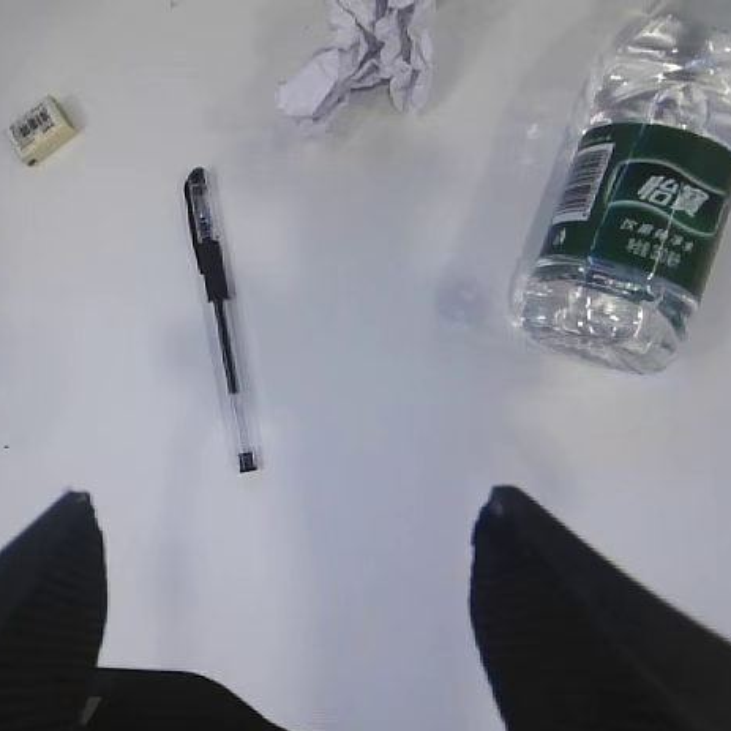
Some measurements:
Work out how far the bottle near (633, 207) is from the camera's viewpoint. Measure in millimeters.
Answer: About 280 mm.
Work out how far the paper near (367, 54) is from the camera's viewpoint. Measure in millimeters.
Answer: About 338 mm.
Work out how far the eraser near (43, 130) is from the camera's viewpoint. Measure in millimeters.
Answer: About 406 mm.
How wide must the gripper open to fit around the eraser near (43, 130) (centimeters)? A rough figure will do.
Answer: About 3 cm, judging by the image.
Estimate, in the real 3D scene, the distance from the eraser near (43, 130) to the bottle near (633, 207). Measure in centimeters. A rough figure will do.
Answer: The distance is about 29 cm.
